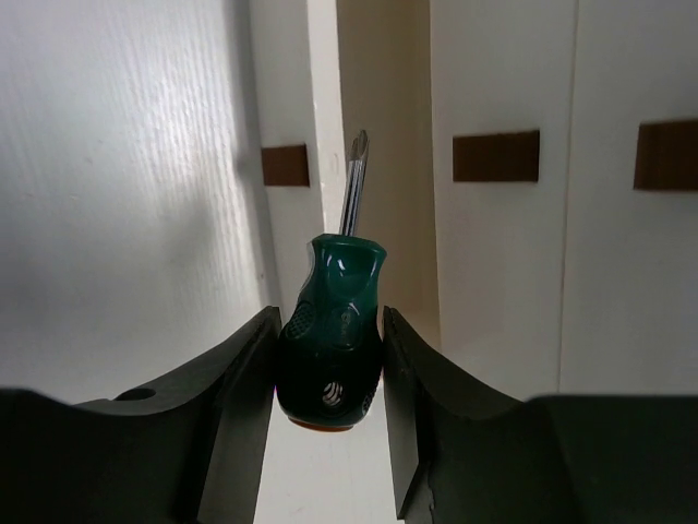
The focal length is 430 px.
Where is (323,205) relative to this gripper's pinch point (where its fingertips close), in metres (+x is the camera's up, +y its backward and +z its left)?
(0.045, -0.046, 0.006)

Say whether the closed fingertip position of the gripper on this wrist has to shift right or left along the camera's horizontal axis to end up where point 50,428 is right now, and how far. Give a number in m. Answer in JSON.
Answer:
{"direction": "left", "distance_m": 0.020}

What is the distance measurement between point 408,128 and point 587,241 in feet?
0.572

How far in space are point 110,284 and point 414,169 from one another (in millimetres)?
207

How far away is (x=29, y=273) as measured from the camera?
8.12 inches

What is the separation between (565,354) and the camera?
0.170 meters

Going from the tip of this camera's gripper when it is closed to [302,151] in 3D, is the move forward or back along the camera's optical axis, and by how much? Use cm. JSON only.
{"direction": "forward", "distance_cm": 5.0}

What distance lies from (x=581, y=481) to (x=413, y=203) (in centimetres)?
29.1

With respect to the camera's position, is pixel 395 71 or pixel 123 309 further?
pixel 395 71

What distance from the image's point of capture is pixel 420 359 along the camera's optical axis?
9.6cm

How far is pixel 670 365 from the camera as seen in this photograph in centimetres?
13.4

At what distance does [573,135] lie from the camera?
15.0cm

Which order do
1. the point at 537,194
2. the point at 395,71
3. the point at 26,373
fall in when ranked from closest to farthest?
the point at 537,194 < the point at 26,373 < the point at 395,71

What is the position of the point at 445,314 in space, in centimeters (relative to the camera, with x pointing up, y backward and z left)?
(-2.6, -23.7, -5.3)

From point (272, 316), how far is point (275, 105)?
13.9 cm

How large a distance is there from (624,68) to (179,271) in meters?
0.222

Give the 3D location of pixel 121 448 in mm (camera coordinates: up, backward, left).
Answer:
(-20, -48, 26)

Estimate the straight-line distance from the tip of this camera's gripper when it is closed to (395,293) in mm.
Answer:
175

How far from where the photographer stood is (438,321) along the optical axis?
0.244 meters

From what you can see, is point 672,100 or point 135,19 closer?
point 672,100

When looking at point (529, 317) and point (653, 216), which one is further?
point (529, 317)

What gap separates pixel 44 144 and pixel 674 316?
26.4cm

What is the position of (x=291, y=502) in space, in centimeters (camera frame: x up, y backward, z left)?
(-17.2, -31.2, 4.2)

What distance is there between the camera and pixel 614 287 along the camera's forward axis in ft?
0.479

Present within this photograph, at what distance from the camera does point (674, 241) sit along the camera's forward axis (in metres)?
0.127

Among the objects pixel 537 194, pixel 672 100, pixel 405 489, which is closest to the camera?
pixel 405 489

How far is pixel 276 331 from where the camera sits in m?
0.129
